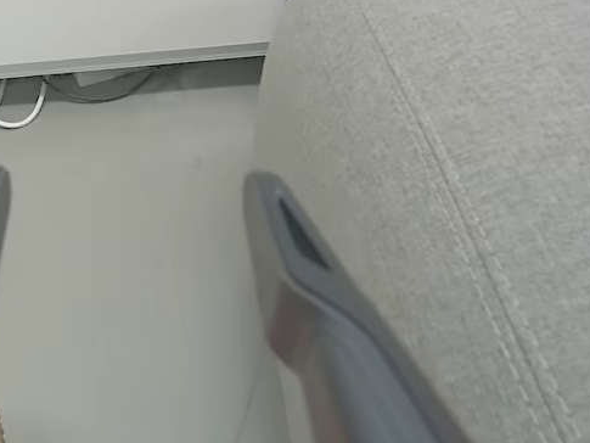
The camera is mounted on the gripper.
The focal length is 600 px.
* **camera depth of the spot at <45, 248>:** 59.7 cm.
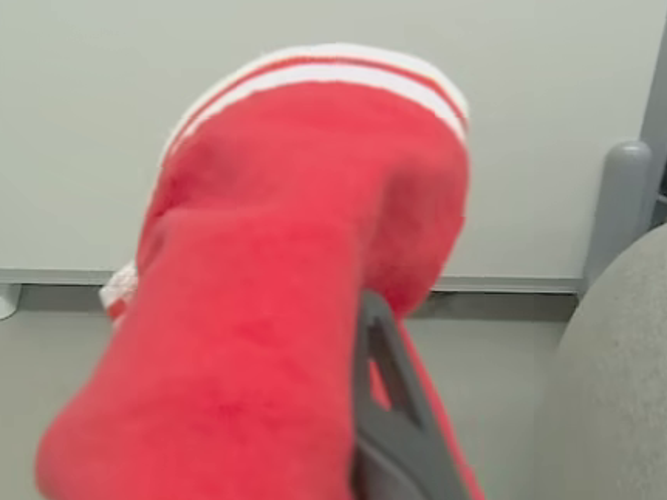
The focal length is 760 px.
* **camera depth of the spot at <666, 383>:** 34.4 cm.
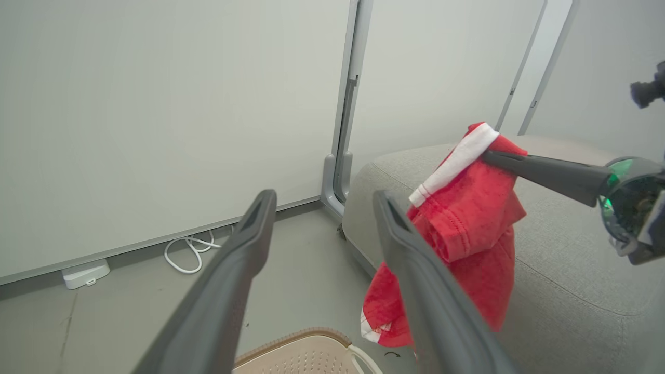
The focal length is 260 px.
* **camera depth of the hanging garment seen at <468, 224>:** 19.3 cm.
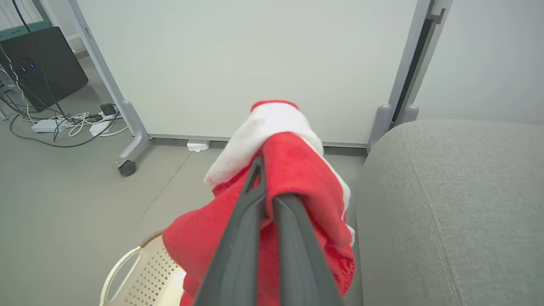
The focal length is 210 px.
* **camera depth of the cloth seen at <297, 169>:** 7.4 cm.
